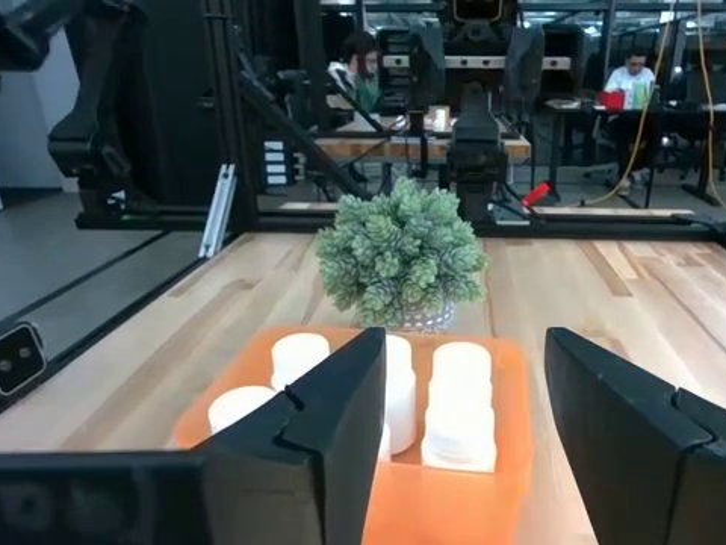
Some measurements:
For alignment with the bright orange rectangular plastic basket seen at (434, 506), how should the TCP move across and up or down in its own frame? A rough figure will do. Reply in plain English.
Aligning the claw with the bright orange rectangular plastic basket seen at (434, 506) in the tool frame takes 1 centimetre to the left and 13 centimetres down.
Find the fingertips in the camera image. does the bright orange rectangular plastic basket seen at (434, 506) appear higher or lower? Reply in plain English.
The bright orange rectangular plastic basket seen at (434, 506) is lower in the camera image.
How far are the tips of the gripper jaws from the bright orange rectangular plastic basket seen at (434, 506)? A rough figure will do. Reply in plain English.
The fingertips are 15 centimetres from the bright orange rectangular plastic basket.
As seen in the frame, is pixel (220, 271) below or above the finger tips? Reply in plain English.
In the frame, pixel (220, 271) is above the finger tips.
